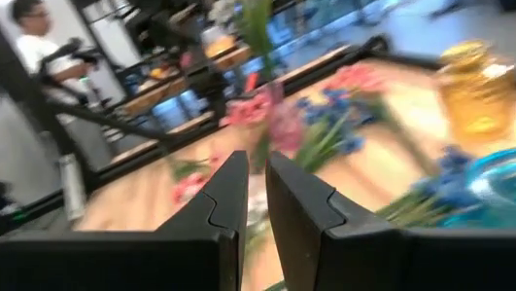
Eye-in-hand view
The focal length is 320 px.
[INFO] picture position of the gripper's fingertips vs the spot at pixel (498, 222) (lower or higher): Higher.
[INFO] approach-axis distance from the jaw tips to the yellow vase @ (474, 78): 0.223 metres.
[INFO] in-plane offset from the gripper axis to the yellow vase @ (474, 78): 0.242 metres right, 0.025 metres down.
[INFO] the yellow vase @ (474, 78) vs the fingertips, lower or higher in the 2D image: Higher.
